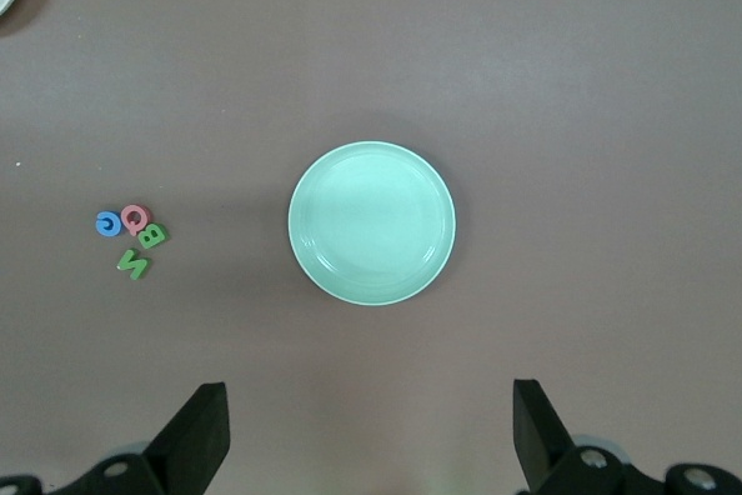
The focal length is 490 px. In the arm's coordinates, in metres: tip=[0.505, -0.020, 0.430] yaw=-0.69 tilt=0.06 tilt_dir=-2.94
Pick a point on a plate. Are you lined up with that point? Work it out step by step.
Plate: pixel (370, 210)
Going straight down, the gripper lands at: (402, 205)
Offset right in the picture ≈ -0.040 m
Offset up in the picture ≈ -0.005 m
Picture right, in the arm's axes = (cos(yaw), sin(yaw)) = (cos(-0.69), sin(-0.69)) = (0.771, -0.637)
Picture up, in the arm's axes = (-sin(yaw), cos(yaw)) = (0.637, 0.771)
Move = offset right · picture right + offset up · picture up = -0.040 · (0.771, -0.637) + (-0.005) · (0.637, 0.771) = (-0.034, 0.022) m
Goal = tip + move = (0.505, -0.020) + (-0.034, 0.022) = (0.471, 0.002) m
Distance to move = √((-0.034)² + 0.022²) = 0.040 m
Lined up (within 0.02 m)? 0.040 ≥ 0.02, so no
